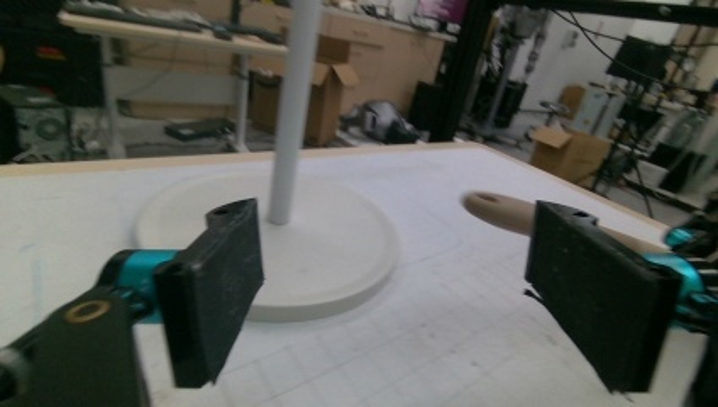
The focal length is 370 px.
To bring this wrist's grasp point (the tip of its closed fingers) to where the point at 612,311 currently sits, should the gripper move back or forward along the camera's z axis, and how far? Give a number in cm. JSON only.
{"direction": "back", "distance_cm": 4.3}

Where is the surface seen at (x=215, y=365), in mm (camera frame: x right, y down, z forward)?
(-28, 32, 72)

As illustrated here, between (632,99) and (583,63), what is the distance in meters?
1.623

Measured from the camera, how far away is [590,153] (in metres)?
2.682

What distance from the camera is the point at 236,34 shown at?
64.49 inches

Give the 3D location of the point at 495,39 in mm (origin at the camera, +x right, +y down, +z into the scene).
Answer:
(1255, -1507, 3370)

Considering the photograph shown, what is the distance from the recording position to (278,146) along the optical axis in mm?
277

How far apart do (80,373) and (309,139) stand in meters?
2.468

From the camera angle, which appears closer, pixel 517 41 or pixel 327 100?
pixel 327 100

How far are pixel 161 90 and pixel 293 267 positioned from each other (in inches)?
71.10

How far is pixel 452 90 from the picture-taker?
57.34 inches

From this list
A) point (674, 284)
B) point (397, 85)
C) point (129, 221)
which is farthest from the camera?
point (397, 85)

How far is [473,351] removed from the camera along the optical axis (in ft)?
0.780

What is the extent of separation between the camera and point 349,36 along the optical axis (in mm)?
2786

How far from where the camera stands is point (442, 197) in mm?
454

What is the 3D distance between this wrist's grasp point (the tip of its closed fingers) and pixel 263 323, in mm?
147

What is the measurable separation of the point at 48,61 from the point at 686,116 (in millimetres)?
4511

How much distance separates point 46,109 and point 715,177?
447.3cm

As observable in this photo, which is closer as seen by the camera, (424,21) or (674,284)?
(674,284)

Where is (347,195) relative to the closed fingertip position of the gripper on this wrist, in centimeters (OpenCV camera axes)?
(-2.1, -1.5, 26.4)

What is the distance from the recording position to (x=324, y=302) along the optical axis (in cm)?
23.6

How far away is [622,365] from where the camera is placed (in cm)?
6.8

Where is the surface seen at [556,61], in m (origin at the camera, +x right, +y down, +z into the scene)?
(2.346, -1.684, 4.345)

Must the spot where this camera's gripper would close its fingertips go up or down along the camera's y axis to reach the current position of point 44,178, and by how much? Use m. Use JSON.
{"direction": "up", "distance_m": 0.029}

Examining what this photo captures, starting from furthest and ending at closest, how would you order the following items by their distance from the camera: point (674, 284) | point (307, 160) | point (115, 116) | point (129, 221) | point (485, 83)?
point (485, 83) > point (115, 116) > point (307, 160) > point (129, 221) > point (674, 284)

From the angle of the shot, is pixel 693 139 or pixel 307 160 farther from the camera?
pixel 693 139

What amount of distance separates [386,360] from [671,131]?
3915mm
